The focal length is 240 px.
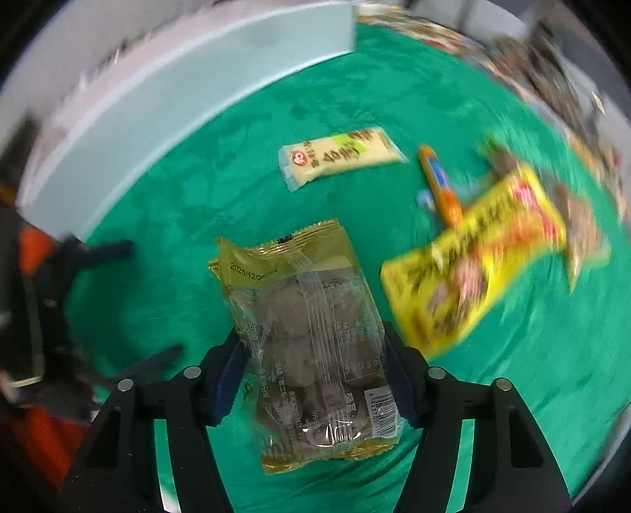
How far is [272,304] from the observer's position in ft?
0.329

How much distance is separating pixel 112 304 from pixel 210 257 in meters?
0.107

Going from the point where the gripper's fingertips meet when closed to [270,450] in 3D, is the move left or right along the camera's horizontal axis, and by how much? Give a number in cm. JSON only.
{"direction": "left", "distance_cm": 1.9}

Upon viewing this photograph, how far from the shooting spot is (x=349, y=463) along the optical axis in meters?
0.111

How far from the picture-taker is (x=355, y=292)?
10.1 cm

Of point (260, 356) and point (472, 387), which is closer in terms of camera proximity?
point (472, 387)

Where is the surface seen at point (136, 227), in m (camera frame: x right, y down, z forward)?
(-0.158, -0.031, 0.176)

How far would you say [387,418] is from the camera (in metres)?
0.082

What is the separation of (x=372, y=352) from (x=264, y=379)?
0.045m

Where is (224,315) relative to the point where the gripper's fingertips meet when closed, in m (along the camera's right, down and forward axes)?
(-0.058, -0.002, 0.018)

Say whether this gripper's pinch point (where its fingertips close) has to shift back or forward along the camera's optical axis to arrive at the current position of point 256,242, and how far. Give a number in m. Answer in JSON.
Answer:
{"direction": "forward", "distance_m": 0.033}

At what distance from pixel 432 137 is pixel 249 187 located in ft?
0.578

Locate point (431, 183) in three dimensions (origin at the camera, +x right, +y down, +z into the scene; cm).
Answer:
(9.3, -6.1, 16.8)

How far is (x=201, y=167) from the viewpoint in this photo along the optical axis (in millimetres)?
192

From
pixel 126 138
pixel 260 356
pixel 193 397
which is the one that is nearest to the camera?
pixel 193 397

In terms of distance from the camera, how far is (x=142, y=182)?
0.637ft

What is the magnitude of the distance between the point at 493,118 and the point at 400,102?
0.141 metres

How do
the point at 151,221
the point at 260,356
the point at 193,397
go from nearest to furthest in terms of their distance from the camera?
the point at 193,397
the point at 260,356
the point at 151,221

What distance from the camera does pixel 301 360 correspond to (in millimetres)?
91

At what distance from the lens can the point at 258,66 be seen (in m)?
0.236

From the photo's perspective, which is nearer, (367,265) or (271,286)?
(271,286)

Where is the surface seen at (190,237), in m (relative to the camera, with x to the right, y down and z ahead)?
(-0.092, -0.018, 0.168)

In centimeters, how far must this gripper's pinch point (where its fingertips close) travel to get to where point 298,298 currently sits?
3.6

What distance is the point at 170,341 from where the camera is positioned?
0.467ft

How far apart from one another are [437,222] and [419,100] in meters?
0.170

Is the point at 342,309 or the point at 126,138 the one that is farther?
the point at 126,138

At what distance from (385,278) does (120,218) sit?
0.796 feet
